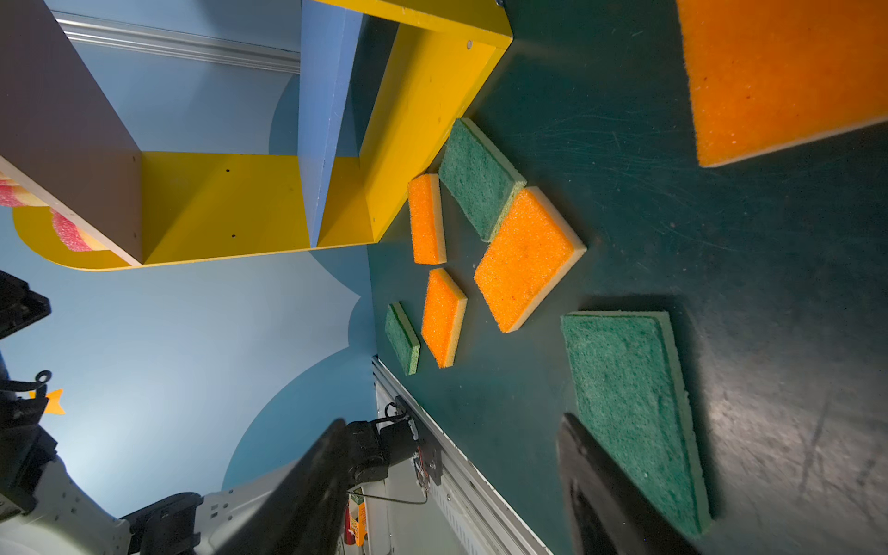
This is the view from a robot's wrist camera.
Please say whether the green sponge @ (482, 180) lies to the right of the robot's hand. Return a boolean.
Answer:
True
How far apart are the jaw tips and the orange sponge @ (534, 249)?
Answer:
About 18.3 centimeters straight-line.
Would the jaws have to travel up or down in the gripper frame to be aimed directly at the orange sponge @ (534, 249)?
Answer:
It's down.
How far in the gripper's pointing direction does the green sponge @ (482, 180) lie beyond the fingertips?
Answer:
I'd say 24.3 centimeters.
